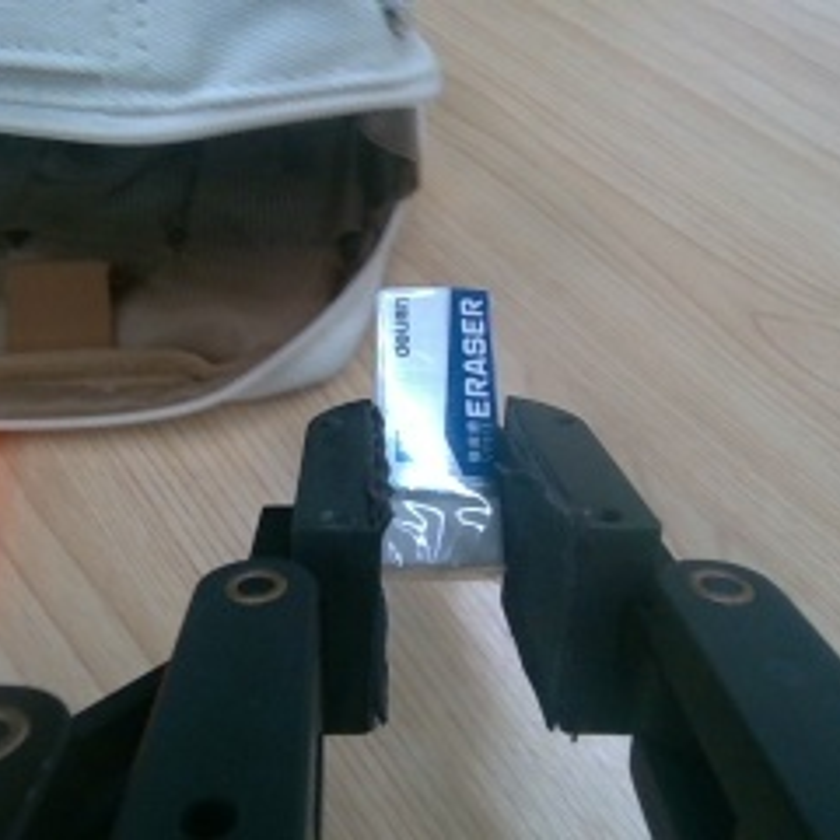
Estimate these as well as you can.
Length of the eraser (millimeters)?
35 mm
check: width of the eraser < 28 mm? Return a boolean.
true
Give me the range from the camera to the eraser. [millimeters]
92 mm
